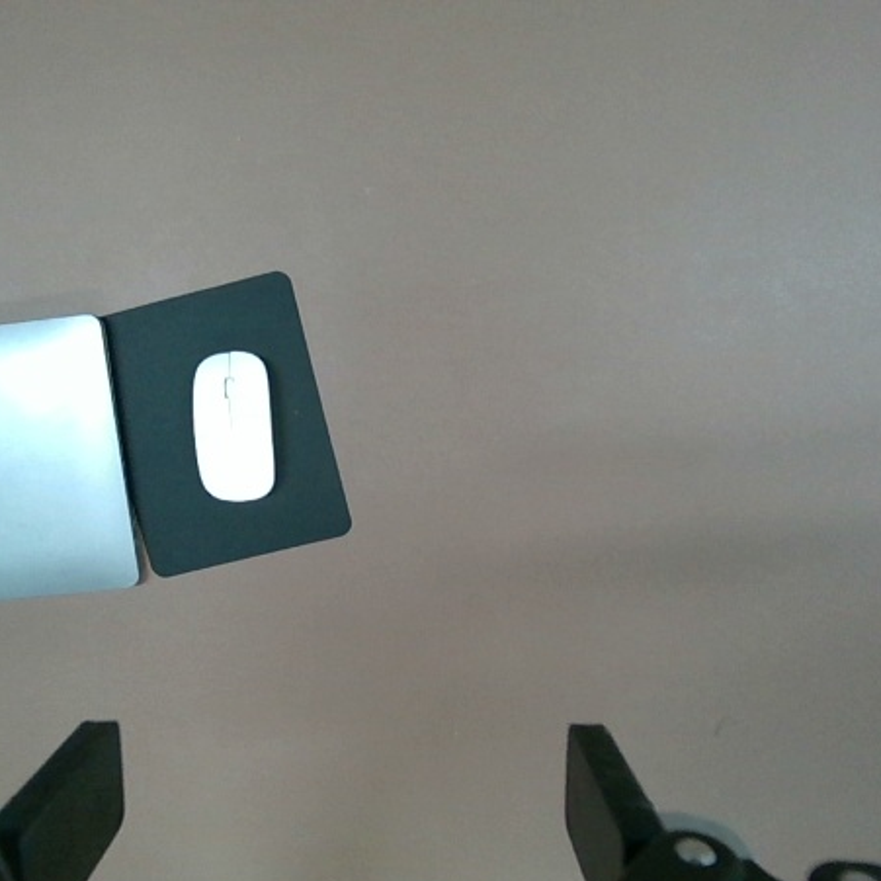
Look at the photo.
Q: What's the minimum gripper opening that fits around the white mouse, in centimeters? Leave out the unit.
A: 5.8
Q: What size is the white mouse along its longest edge, in centimeters? Leave out the unit.
A: 11.2
